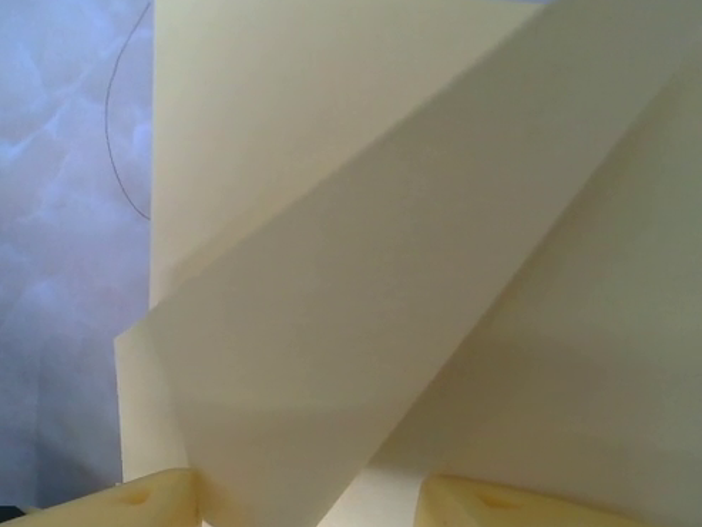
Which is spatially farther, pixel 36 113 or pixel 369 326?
pixel 36 113

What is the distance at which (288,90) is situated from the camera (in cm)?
8.2

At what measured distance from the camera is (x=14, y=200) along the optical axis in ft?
0.379

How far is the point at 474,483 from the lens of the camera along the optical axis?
0.273ft

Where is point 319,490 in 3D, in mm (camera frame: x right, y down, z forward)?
(-6, 40, 96)

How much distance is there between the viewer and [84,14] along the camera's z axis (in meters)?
0.096

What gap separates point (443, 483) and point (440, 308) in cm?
2.9

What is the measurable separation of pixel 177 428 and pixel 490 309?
63mm

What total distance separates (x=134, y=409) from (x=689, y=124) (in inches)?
4.18

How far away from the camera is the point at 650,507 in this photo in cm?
7.7

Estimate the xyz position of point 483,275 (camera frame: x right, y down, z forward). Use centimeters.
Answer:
(1.8, 0.2, 7.6)

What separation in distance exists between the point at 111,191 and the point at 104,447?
0.061 metres

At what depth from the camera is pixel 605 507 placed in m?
0.079

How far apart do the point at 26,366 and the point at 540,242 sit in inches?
4.74

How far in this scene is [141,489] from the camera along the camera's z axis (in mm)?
79

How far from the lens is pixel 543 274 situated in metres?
0.074

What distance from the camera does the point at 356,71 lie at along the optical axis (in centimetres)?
7.8

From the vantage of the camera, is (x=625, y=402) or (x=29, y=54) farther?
(x=29, y=54)

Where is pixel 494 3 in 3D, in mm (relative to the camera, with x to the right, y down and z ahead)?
(17, -32, 70)
